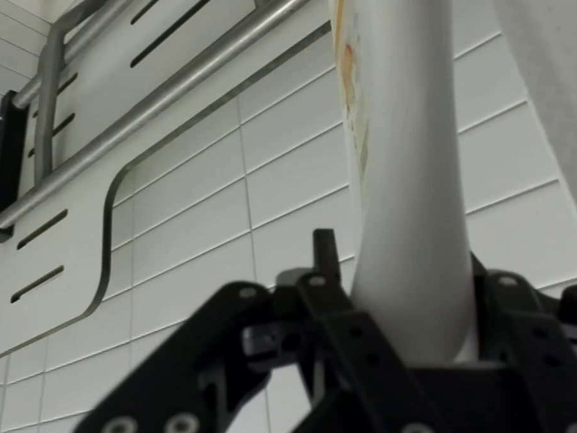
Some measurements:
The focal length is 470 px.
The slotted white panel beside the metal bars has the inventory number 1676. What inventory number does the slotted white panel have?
The slotted white panel's inventory number is 1676.
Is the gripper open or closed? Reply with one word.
Closed
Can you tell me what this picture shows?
Black gripper fingers surround a smooth white bottle-like object in front of a white tiled wall, with a slotted white panel and grey metal bars at the left.
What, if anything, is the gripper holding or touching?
It appears to be holding a smooth white container that looks like a bottle.
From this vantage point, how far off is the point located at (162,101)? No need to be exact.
588 millimeters
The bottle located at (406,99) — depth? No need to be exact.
140 millimeters
